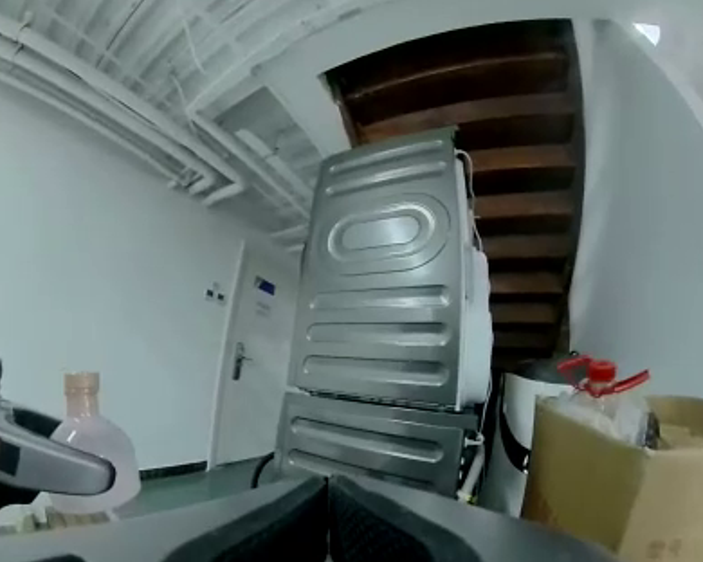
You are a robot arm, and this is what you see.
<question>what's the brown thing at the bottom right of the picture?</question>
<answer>it's an open cardboard box with some stuff in it.</answer>
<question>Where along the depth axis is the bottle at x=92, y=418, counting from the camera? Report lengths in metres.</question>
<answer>0.13 meters</answer>
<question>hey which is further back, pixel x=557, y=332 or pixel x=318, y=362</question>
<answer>Pixel x=557, y=332</answer>
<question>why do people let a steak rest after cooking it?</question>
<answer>resting helps the meat hold on to its juices when you cut it.</answer>
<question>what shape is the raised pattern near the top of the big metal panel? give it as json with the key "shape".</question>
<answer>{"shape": "oval"}</answer>
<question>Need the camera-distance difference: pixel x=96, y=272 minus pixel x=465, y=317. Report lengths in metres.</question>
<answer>0.73 meters</answer>
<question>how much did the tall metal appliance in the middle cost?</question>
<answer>i can't tell its price from a photo.</answer>
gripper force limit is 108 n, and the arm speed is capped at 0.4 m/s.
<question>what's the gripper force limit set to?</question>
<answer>the gripper force limit is 108 n.</answer>
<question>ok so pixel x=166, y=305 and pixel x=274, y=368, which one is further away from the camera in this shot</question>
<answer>Pixel x=274, y=368</answer>
